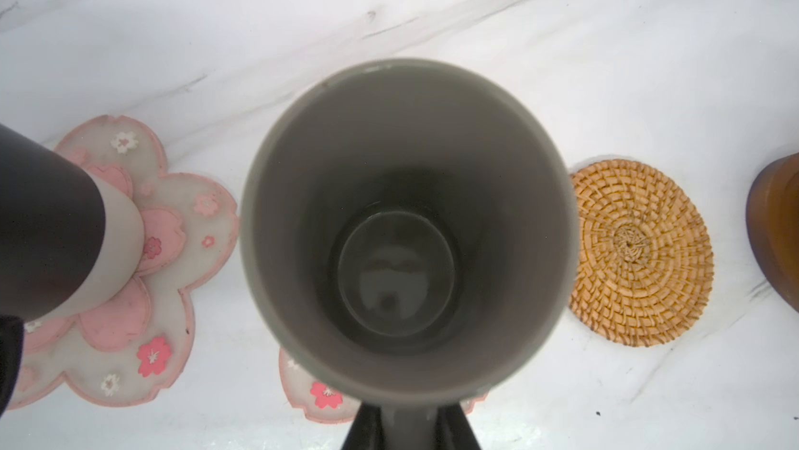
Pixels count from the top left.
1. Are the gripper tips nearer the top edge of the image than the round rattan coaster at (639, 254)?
no
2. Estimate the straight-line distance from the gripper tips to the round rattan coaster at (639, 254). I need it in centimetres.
17.1
